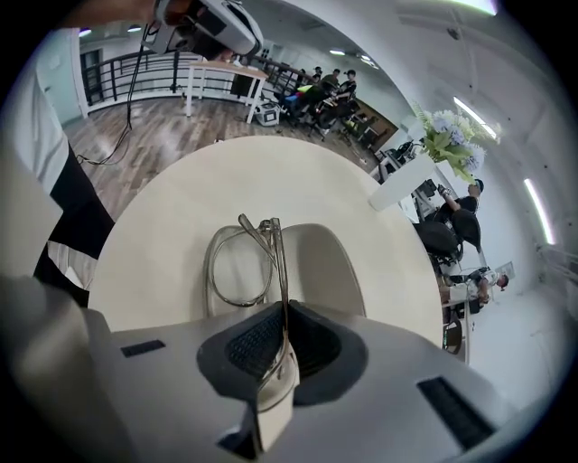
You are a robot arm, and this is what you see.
Who's closer to the camera, the point at (257,157) or the point at (363,142)? Answer: the point at (257,157)
How far off is the point at (220,269) from whoever took this picture? [inches] No need to be exact. Answer: roughly 5 inches
Can you tell how far the point at (293,133) is from the camera? [inches] No need to be exact. Answer: roughly 79 inches
So which is further, the point at (375,153) or the point at (355,221)? Answer: the point at (375,153)
depth from camera for the point at (348,231)
[inches] No need to be exact. Answer: roughly 10 inches
